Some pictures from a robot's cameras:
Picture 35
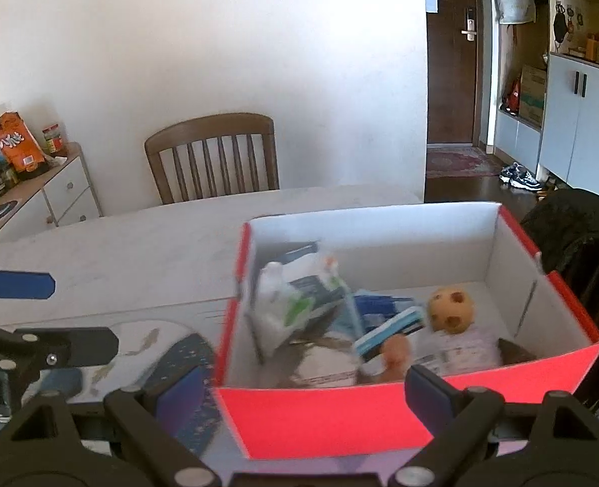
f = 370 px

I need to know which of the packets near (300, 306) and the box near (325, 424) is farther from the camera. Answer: packets
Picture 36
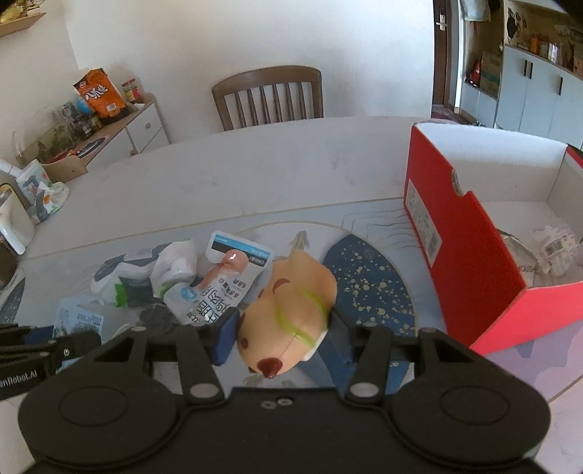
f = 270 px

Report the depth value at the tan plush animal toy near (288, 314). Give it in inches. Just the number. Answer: 4.9
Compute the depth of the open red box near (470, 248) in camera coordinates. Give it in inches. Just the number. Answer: 6.4
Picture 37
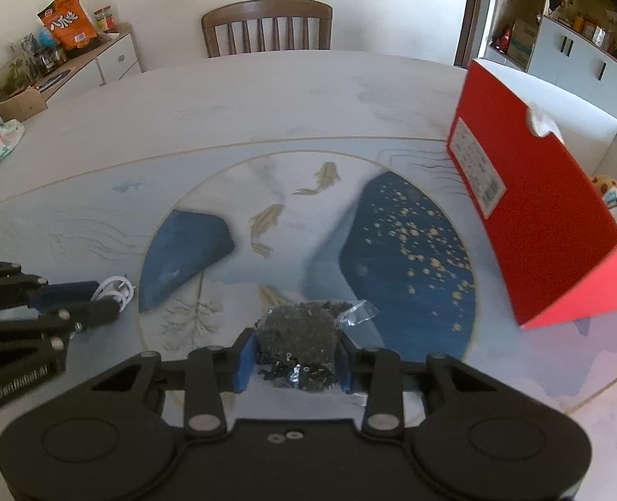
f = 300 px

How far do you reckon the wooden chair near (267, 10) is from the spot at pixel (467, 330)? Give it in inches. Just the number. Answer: 43.4
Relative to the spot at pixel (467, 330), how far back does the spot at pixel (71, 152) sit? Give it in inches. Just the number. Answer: 5.1
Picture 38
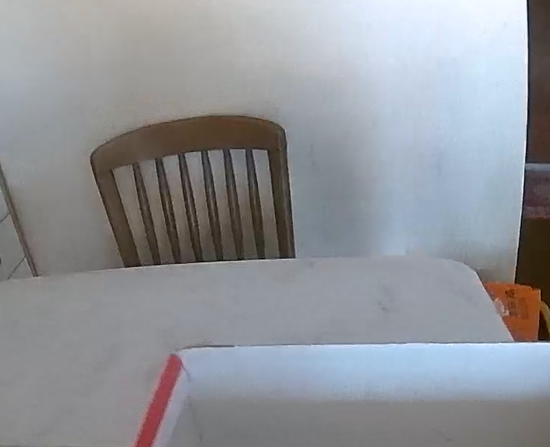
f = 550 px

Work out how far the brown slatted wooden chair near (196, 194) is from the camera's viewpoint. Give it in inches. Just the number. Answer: 51.8
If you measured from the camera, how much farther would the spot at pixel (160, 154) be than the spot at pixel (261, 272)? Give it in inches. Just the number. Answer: 23.7
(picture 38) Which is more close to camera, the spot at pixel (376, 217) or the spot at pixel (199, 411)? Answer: spot at pixel (199, 411)
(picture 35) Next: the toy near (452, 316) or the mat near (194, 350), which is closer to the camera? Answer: toy
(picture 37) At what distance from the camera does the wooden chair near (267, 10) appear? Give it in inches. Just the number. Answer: 31.4
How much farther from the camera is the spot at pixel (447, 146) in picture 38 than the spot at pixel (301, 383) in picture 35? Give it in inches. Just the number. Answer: 37.4
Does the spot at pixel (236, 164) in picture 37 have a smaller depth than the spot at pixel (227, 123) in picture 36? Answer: yes
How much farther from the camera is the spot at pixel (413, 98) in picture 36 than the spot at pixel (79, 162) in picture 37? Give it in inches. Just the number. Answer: 28.9
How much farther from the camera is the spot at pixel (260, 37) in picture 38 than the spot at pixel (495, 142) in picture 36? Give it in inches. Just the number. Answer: 36.6
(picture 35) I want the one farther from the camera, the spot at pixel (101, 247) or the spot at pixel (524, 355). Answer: spot at pixel (101, 247)
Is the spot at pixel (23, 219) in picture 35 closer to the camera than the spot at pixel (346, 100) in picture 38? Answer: yes
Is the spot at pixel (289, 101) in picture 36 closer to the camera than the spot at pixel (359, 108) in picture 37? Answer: no
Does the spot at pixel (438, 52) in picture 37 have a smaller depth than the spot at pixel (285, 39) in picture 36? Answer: no
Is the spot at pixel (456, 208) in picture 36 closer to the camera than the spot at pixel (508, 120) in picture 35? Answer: yes
